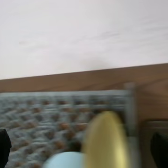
Projected onto the approach axis, the distance from the fingertips to the blue bowl at (62, 160) comes to 12.3 cm.
To center on the blue bowl at (62, 160), the arm must translate left.
In the gripper's frame, the blue bowl at (62, 160) sits relative to its pointing line, up or down, at 18.5 cm down.
